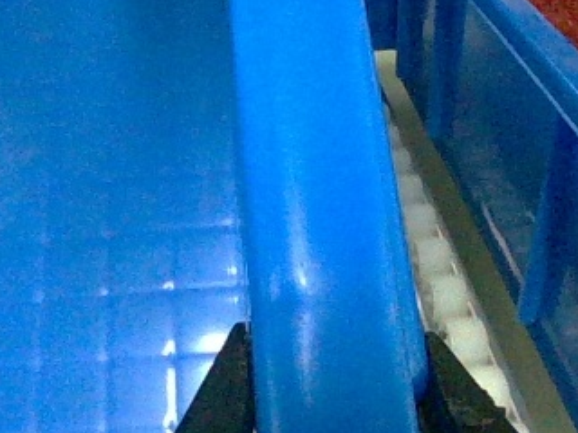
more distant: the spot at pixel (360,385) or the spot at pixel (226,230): spot at pixel (226,230)
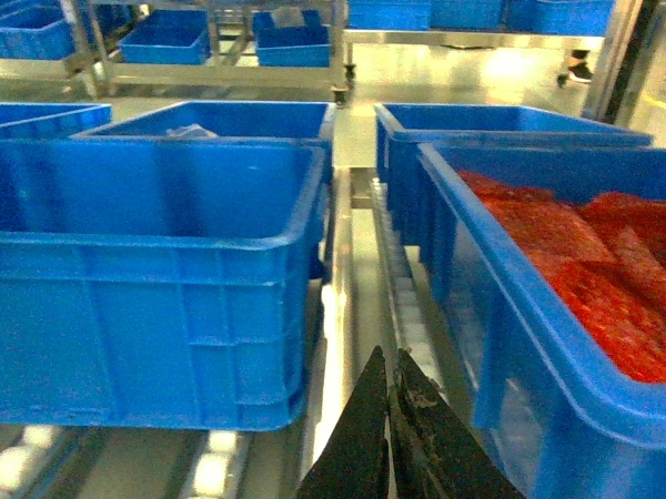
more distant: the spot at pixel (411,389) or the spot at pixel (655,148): spot at pixel (655,148)
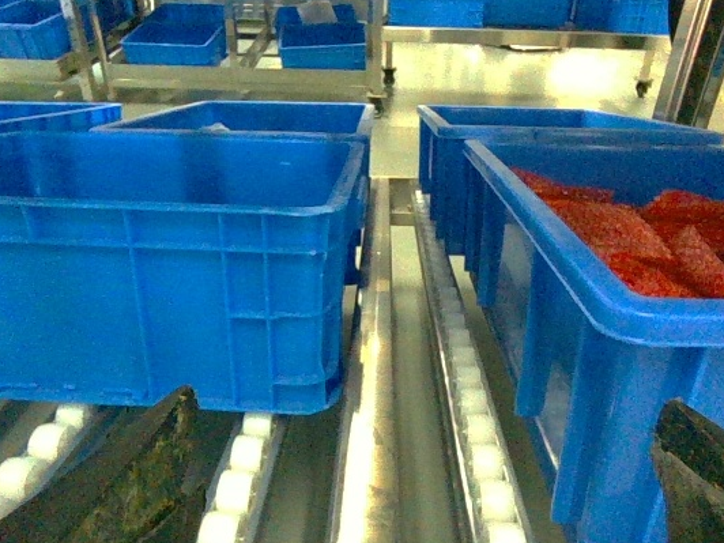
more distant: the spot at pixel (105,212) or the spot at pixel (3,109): spot at pixel (3,109)
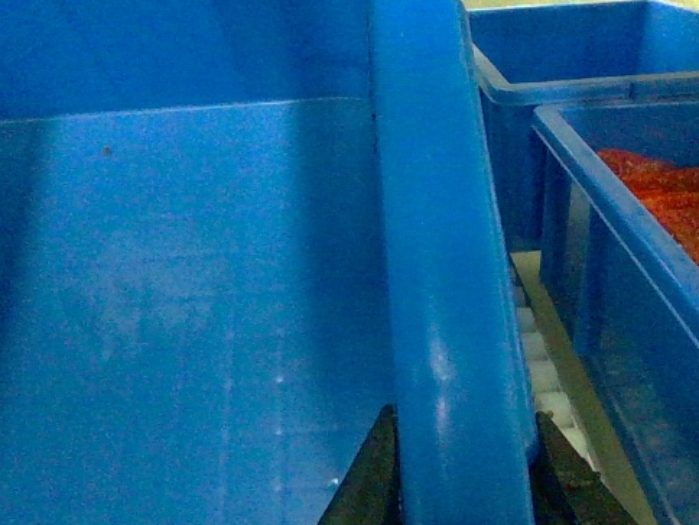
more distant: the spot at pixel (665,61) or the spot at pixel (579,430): spot at pixel (665,61)
